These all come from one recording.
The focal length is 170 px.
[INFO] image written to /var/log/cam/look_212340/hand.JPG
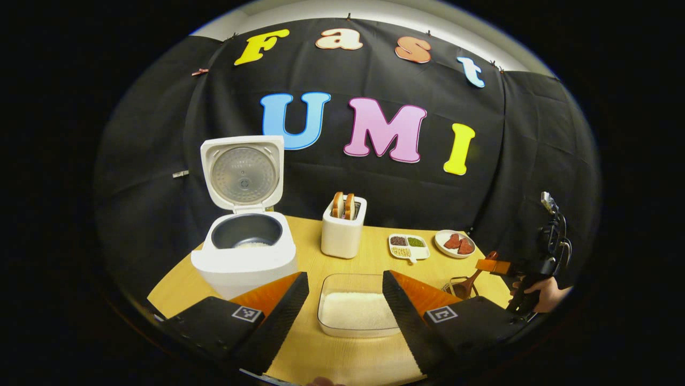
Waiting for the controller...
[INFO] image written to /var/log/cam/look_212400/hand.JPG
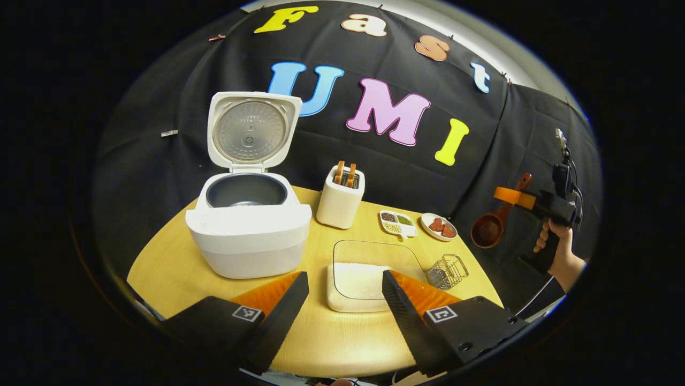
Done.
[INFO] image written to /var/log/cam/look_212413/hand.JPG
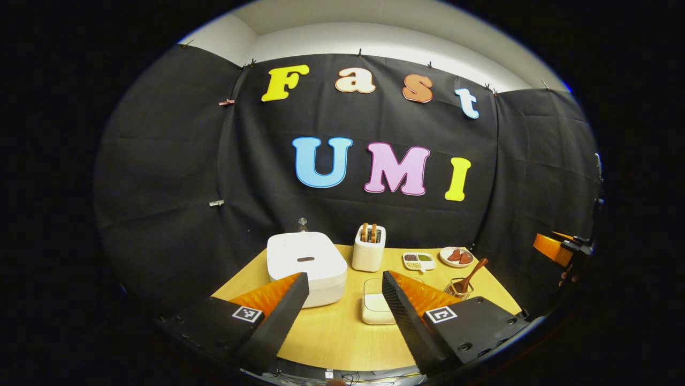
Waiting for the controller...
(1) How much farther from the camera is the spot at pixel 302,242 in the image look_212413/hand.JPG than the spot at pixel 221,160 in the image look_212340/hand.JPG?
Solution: 201 mm
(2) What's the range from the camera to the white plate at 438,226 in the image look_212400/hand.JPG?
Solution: 728 mm
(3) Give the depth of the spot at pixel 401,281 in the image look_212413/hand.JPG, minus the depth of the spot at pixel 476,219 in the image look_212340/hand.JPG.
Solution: -742 mm
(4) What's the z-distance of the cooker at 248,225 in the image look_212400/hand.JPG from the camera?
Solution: 233 mm
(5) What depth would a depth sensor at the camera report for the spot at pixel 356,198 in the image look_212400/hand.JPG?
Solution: 522 mm
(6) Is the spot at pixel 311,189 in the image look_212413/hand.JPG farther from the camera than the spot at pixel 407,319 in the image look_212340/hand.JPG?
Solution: yes
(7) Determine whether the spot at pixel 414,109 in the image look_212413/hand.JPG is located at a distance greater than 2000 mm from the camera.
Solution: no
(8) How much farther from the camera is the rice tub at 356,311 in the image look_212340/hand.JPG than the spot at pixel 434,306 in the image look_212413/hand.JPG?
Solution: 257 mm
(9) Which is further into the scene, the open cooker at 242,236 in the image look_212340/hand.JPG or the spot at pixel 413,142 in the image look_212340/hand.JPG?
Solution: the spot at pixel 413,142 in the image look_212340/hand.JPG
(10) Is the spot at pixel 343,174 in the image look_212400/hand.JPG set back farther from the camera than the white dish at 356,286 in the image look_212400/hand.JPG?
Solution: yes
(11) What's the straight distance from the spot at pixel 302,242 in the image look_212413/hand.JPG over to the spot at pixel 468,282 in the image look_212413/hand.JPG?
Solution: 621 mm
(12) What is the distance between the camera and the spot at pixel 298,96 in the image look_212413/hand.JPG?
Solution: 841 mm
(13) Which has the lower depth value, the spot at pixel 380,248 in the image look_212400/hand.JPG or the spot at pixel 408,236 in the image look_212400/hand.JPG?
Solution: the spot at pixel 380,248 in the image look_212400/hand.JPG
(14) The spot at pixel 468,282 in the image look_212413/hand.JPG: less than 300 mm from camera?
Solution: no
